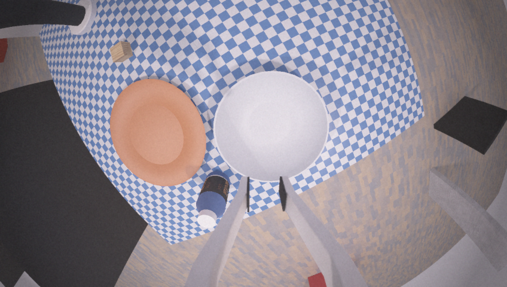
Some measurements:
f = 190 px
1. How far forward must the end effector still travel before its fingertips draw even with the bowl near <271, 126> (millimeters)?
Looks like 194 millimeters.
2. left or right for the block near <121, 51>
Pretty sure it's left.
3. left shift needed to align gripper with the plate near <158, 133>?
yes
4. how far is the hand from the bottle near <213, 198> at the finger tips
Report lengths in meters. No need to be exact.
The fingertips are 0.17 meters from the bottle near <213, 198>.
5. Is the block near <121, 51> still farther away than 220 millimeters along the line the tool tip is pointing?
no
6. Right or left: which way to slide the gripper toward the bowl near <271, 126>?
My answer: right.
